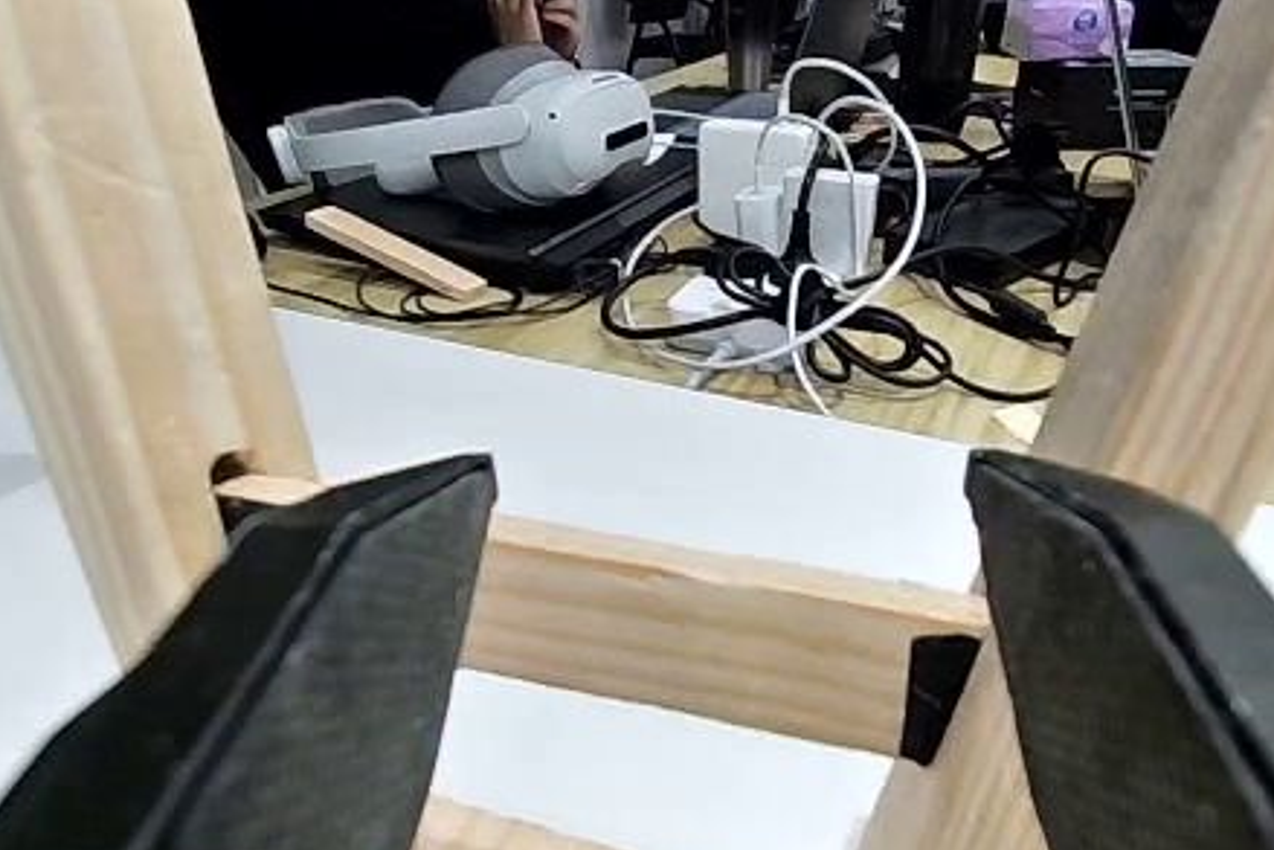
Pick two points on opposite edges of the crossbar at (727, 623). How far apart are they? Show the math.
Real size ≈ 2.7 cm
Edges: (710, 717), (740, 557)
Apparent size = √((740 - 710)² + (717 - 557)²) = 163 px
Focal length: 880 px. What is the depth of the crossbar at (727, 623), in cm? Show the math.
Depth = focal length × real size / apparent size = 880 × 2.7 / 163 = 14.6 cm
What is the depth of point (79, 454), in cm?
13.5
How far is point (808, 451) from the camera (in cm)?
42.1
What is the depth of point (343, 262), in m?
0.636
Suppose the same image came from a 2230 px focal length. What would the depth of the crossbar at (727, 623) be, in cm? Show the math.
Depth = focal length × real size / apparent size = 2230 × 2.7 / 163 = 36.9 cm
